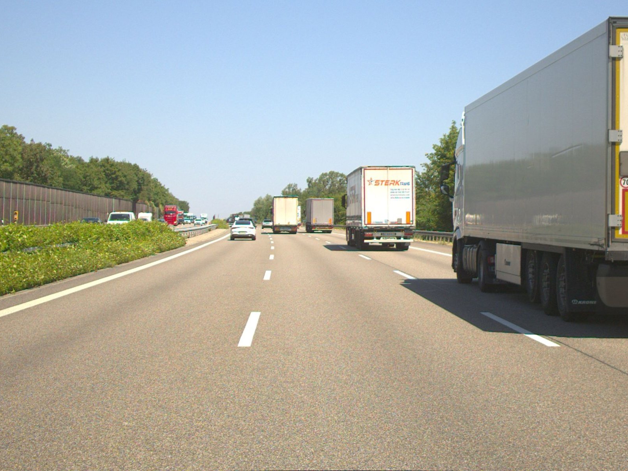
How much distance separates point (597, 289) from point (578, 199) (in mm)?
1618

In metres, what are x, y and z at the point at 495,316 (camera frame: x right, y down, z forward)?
(2.84, 1.27, 21.03)

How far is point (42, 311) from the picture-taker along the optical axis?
22234mm

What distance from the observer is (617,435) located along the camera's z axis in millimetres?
9703

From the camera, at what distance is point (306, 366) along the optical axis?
559 inches

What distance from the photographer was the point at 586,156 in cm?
1861

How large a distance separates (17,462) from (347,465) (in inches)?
81.4

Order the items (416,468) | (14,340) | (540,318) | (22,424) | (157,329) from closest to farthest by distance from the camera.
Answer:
(416,468), (22,424), (14,340), (157,329), (540,318)

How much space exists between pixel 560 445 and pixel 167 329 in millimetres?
10299

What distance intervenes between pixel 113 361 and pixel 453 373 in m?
3.75

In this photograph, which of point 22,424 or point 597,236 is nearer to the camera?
point 22,424

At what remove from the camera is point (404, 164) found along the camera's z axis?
62722mm

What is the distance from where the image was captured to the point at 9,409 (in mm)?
10904

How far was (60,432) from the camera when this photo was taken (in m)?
9.67

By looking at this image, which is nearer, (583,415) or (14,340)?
(583,415)

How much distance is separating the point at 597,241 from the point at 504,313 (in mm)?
4215

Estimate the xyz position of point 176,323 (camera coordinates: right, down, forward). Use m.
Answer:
(-2.00, 1.27, 19.63)

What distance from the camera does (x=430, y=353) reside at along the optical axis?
50.5 feet

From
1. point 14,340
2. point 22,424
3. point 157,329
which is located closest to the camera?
point 22,424

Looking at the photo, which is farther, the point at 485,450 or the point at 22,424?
the point at 22,424

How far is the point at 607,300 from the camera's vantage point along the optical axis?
1811 cm

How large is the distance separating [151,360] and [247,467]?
6423 mm

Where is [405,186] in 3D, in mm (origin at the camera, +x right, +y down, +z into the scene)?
(4268, -2280, 62786)
